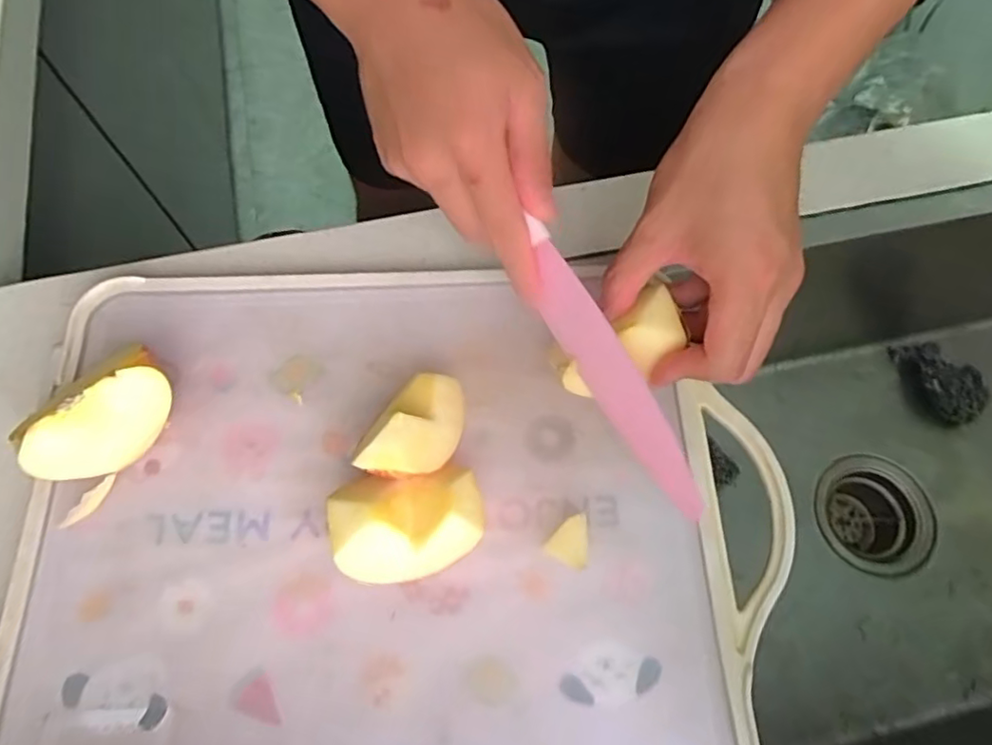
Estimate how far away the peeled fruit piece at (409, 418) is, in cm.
32.5
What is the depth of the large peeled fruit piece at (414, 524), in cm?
31.0
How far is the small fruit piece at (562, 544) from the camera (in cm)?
32.1
